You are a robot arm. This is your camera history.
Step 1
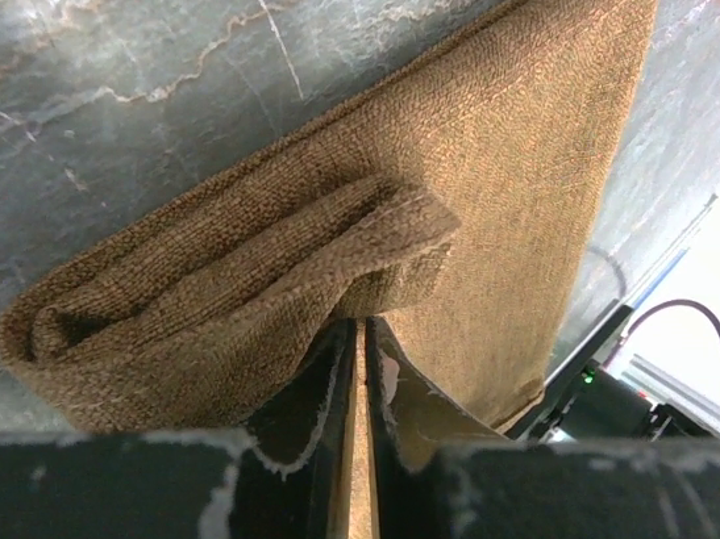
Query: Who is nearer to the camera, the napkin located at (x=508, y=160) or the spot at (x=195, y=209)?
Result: The spot at (x=195, y=209).
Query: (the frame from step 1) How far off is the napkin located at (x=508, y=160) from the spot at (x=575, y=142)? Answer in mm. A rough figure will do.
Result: 32 mm.
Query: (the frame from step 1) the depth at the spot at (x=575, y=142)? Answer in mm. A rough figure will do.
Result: 167 mm.
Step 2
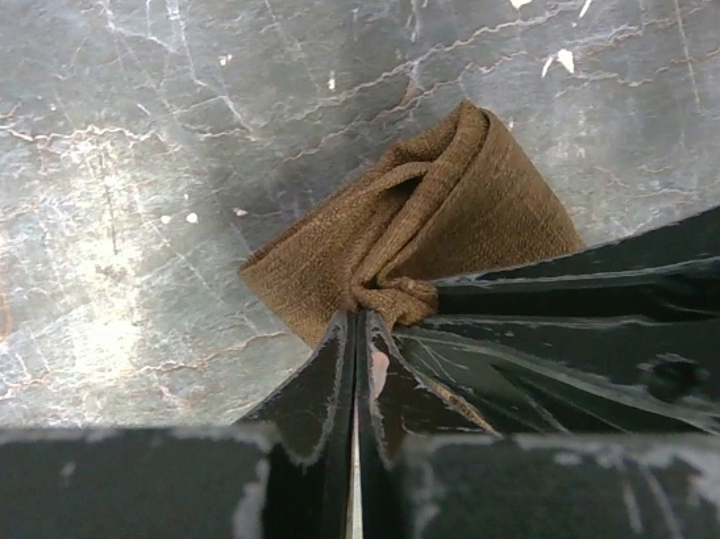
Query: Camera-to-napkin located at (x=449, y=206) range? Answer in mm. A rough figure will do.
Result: 152 mm.
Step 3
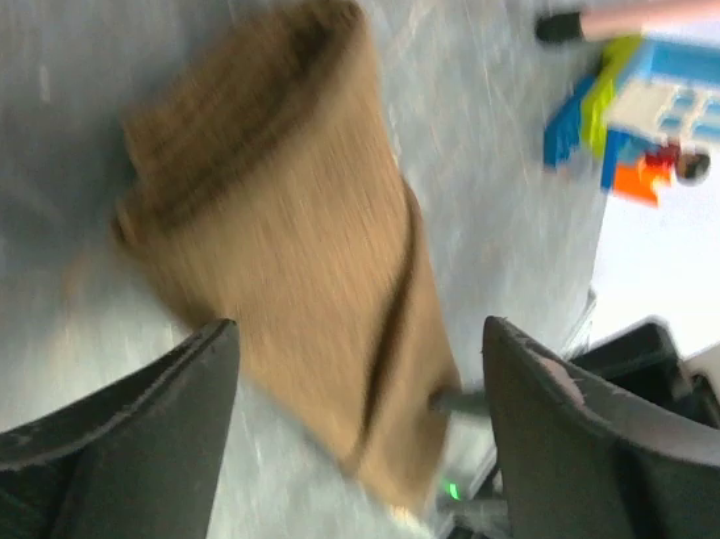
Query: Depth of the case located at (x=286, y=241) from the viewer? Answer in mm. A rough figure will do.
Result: 157 mm.
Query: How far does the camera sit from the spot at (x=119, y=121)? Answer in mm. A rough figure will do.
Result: 132 mm.
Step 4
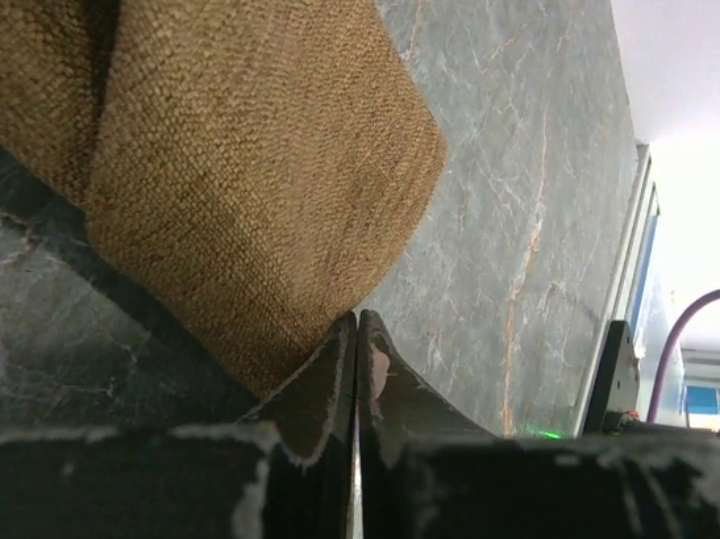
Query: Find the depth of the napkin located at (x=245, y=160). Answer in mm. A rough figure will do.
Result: 107 mm.
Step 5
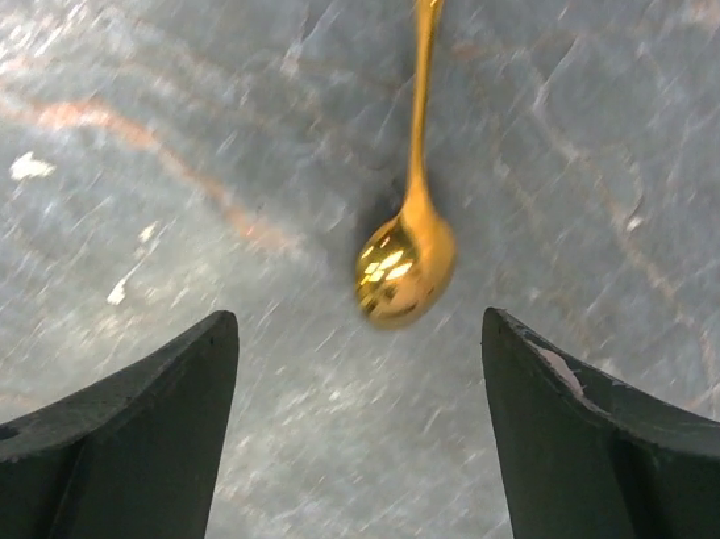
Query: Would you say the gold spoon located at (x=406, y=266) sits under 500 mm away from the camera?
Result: Yes.
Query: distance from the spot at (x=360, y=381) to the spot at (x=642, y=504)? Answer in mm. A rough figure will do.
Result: 162 mm.
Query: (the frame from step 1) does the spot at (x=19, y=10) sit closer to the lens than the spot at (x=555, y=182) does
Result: Yes.
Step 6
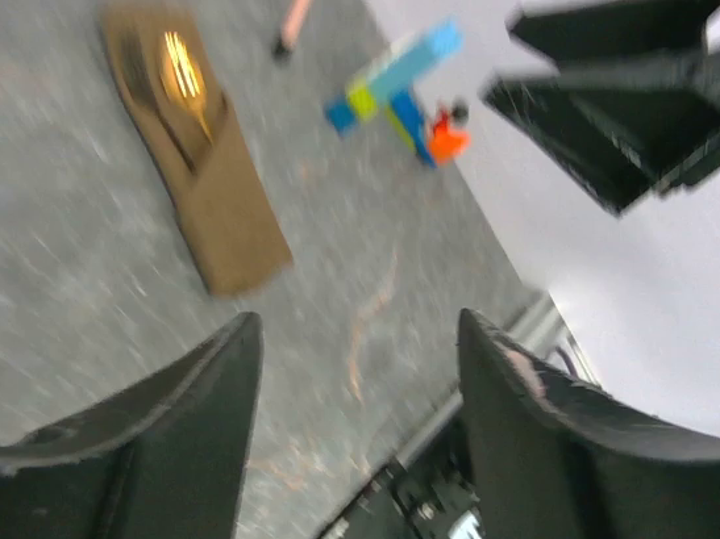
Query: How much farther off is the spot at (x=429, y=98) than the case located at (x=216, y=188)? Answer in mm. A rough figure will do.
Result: 329 mm.
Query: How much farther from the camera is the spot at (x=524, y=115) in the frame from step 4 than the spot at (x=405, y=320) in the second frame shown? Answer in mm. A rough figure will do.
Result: 120 mm.
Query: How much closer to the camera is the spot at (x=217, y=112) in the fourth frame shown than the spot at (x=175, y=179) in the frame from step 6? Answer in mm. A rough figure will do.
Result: 325 mm.
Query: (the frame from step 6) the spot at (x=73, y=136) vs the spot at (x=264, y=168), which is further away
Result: The spot at (x=264, y=168).
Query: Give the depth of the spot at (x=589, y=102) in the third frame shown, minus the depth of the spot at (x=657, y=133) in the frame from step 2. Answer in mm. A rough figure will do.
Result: 173 mm.
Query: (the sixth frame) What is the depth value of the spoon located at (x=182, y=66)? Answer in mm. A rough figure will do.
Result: 456 mm.
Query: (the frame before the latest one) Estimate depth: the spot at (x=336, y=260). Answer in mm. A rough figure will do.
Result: 199 mm.
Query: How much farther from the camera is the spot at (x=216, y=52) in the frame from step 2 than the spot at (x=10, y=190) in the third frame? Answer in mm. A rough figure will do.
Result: 34 mm.
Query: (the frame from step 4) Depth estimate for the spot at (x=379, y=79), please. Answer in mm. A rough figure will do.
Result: 146 mm.
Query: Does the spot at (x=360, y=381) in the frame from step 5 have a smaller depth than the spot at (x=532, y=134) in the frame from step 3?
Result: Yes.
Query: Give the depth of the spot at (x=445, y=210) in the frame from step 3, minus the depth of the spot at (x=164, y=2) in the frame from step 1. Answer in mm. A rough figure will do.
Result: 209 mm.
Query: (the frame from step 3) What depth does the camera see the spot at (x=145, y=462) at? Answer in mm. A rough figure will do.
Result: 85 mm.
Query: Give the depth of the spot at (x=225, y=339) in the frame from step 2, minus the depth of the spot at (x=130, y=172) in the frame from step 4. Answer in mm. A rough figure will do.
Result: 84 mm.
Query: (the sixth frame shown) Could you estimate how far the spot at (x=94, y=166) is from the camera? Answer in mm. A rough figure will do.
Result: 409 mm.
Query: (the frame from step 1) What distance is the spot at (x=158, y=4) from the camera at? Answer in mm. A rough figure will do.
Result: 75 mm.
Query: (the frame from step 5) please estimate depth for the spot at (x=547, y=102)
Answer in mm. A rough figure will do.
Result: 185 mm.
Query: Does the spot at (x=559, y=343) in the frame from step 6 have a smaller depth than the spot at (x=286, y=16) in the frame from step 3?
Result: No.
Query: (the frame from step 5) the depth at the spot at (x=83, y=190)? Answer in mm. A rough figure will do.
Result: 174 mm.
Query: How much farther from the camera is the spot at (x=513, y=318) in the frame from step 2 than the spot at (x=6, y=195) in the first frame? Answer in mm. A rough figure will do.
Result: 58 mm.
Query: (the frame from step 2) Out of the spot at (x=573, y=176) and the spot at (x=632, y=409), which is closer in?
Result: The spot at (x=632, y=409).
